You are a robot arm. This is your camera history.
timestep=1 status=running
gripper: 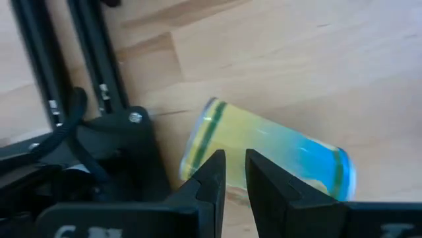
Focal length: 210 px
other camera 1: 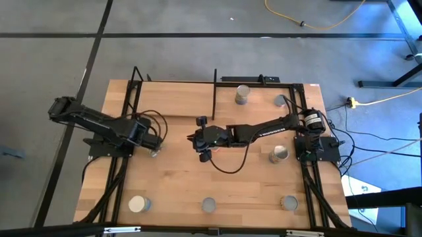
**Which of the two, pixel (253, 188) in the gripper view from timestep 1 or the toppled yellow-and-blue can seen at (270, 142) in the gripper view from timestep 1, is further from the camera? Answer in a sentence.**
Checking pixel (253, 188) in the gripper view from timestep 1 against the toppled yellow-and-blue can seen at (270, 142) in the gripper view from timestep 1, the farther from the camera turns out to be the toppled yellow-and-blue can seen at (270, 142) in the gripper view from timestep 1.

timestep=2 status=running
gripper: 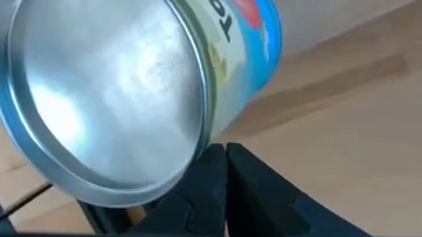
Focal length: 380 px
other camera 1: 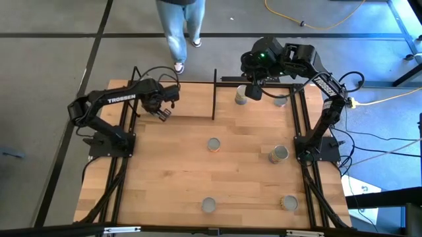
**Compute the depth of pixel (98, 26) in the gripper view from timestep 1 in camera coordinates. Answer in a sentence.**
Relative to the camera, pixel (98, 26) in the gripper view from timestep 1 sits at a depth of 19.0 centimeters.

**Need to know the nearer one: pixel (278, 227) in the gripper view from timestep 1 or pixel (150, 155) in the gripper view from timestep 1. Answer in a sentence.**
Out of pixel (278, 227) in the gripper view from timestep 1 and pixel (150, 155) in the gripper view from timestep 1, closest to the camera is pixel (278, 227) in the gripper view from timestep 1.

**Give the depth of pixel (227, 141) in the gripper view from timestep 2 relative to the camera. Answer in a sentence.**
Judging by eye, pixel (227, 141) in the gripper view from timestep 2 is 25.1 centimeters from the camera.

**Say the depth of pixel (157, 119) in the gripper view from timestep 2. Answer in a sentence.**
Measured from the camera, pixel (157, 119) in the gripper view from timestep 2 is 10.5 centimeters away.

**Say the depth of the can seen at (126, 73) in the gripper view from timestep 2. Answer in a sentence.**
The distance between the lens and the can seen at (126, 73) in the gripper view from timestep 2 is 10.1 centimeters.

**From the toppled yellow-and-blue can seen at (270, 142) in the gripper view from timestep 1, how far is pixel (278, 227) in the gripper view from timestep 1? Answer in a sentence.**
A straight line from the toppled yellow-and-blue can seen at (270, 142) in the gripper view from timestep 1 to pixel (278, 227) in the gripper view from timestep 1 would be 7.7 centimeters long.

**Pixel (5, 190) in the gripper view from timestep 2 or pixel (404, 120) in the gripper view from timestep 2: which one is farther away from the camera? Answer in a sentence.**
For pixel (5, 190) in the gripper view from timestep 2 versus pixel (404, 120) in the gripper view from timestep 2, the deeper object is pixel (5, 190) in the gripper view from timestep 2.

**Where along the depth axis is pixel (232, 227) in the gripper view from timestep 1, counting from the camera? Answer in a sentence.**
The camera depth at pixel (232, 227) in the gripper view from timestep 1 is 20.4 centimeters.

